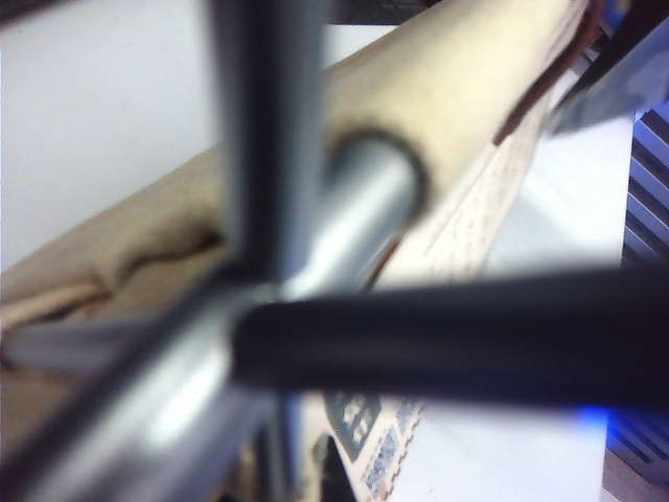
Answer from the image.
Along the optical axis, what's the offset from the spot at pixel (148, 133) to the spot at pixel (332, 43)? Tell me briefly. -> The spot at pixel (332, 43) sits 3.9 inches further back.
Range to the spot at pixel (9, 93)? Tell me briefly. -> The camera is 7.3 inches from the spot at pixel (9, 93).
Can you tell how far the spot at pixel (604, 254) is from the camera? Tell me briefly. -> It's 13.3 inches away.
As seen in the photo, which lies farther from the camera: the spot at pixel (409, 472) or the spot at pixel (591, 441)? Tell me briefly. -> Farther: the spot at pixel (591, 441)
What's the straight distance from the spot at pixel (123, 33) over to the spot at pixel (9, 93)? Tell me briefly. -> Close to 2.6 inches.
